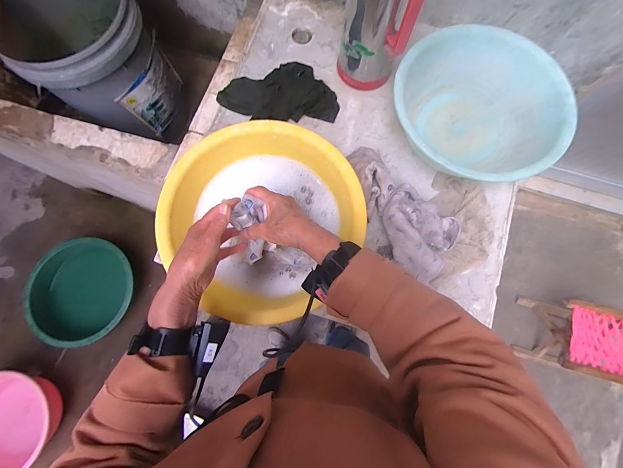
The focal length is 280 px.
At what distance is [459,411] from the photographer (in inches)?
7.86

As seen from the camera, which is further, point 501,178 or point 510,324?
point 510,324

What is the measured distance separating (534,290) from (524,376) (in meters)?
1.288

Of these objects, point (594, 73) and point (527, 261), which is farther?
point (527, 261)

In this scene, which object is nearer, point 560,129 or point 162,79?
point 560,129

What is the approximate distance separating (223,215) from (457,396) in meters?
0.306

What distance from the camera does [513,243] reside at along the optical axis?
1315 mm

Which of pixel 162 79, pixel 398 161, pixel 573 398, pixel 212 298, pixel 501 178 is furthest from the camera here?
pixel 573 398

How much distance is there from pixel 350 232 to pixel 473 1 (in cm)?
60.6

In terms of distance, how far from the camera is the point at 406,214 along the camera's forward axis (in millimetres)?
533

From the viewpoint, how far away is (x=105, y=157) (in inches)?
25.88

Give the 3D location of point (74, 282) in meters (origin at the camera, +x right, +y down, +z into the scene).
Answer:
(-0.984, 0.200, 1.178)

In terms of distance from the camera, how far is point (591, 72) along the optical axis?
2.263 ft

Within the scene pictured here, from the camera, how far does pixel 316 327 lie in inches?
48.13

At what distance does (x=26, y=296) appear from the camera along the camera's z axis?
43.98 inches

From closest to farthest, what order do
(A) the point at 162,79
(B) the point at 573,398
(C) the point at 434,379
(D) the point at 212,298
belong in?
(C) the point at 434,379 < (D) the point at 212,298 < (A) the point at 162,79 < (B) the point at 573,398

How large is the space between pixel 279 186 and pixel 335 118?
22.6 centimetres

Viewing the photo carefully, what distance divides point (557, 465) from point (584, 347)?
1115 mm

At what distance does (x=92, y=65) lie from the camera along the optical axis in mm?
604

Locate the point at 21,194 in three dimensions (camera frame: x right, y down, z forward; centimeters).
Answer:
(-134.8, -18.5, 132.0)

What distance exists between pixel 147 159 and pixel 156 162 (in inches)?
0.93

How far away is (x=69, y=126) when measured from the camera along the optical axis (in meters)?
0.666

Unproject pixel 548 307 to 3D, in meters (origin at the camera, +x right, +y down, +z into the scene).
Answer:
(0.981, 0.304, 1.179)
